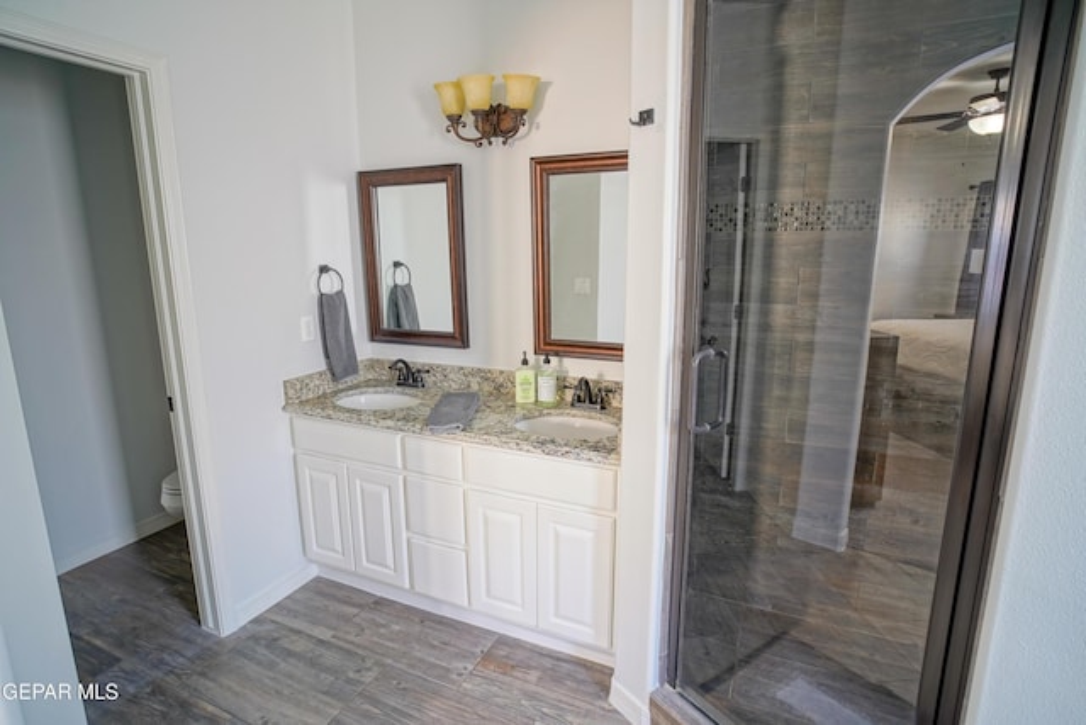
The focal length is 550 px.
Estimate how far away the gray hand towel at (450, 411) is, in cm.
217.2
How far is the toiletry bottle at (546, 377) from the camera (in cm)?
231.8
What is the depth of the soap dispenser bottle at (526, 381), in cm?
235.8
